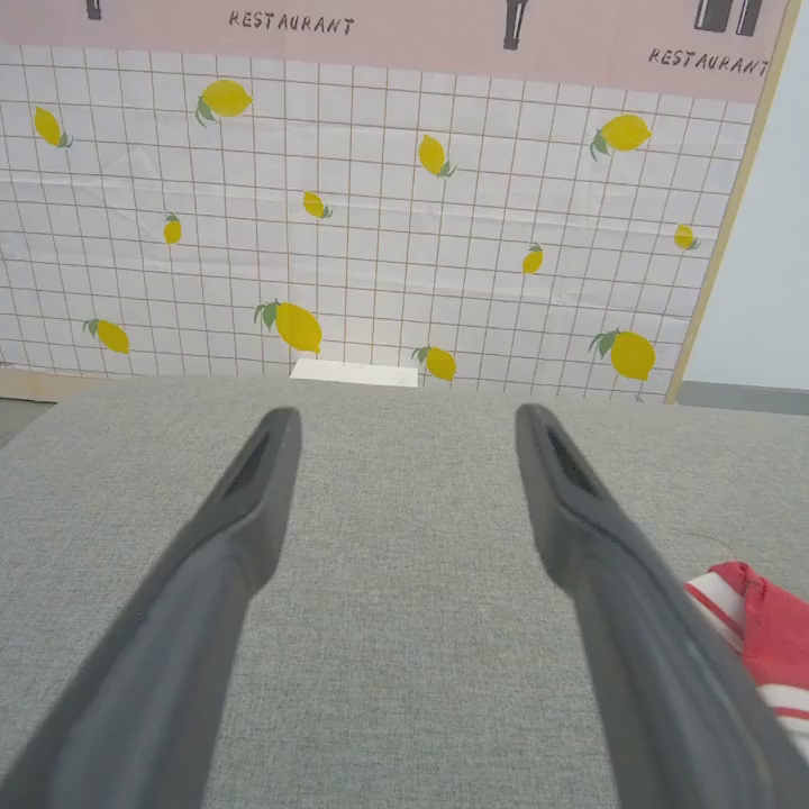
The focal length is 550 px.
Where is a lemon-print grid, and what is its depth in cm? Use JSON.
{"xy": [409, 282], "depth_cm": 92.5}
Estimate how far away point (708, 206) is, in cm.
84.9
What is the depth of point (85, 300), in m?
0.963
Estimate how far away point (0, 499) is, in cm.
32.6
